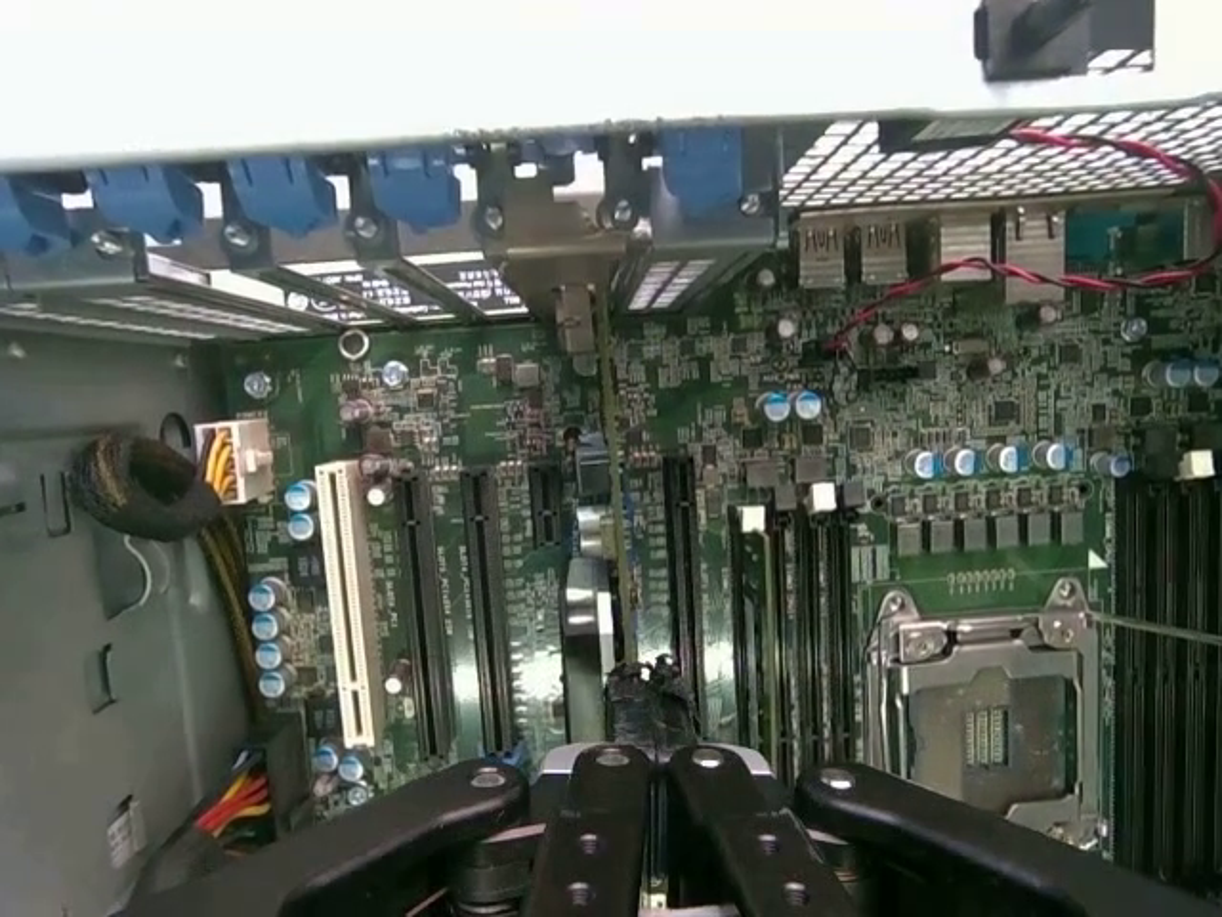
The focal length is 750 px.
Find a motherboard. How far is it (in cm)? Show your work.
Position in the image: (860, 535)
Opposite edges: (244, 508), (1116, 544)
Size in the image = sqrt((1116 - 244)^2 + (544 - 508)^2) = 873 px
True size: about 27.5 cm
Depth = focal length * true size / size in the image = 750 * 27.5 / 873 = 23.6 cm
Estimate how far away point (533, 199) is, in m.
0.118
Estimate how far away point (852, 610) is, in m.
0.237
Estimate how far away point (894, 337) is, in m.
0.225
